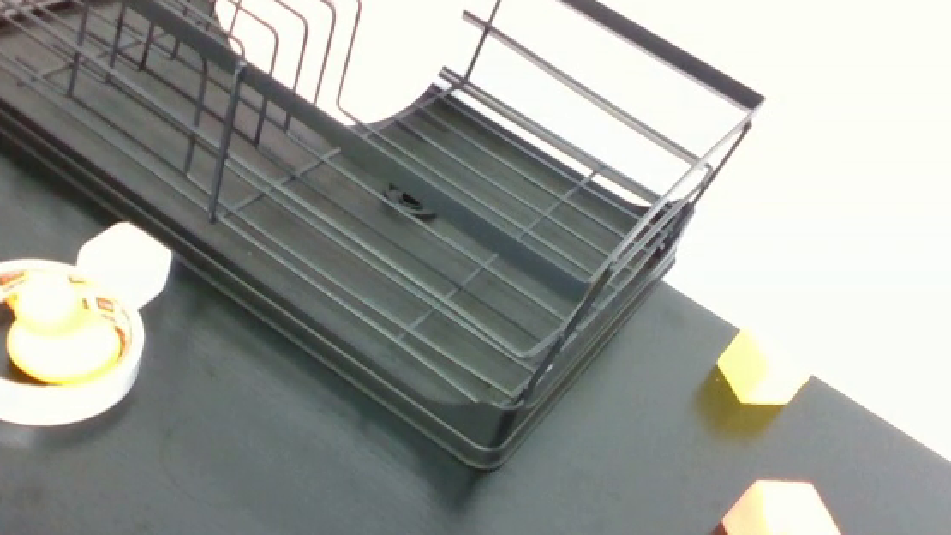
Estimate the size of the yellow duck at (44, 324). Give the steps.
True span ≈ 5.5 cm
Endpoints: (13, 293), (97, 376)
Span in the image = √((97 − 13)² + (376 − 293)²) = 118 px
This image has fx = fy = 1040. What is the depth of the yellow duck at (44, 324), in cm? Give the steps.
Depth = focal length × true span / span in the image = 1040 × 5.5 / 118 = 48.5 cm
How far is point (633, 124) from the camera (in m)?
0.759
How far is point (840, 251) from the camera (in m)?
0.713
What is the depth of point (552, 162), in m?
0.803
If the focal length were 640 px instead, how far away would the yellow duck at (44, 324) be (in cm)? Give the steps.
Depth = focal length × true span / span in the image = 640 × 5.5 / 118 = 29.8 cm
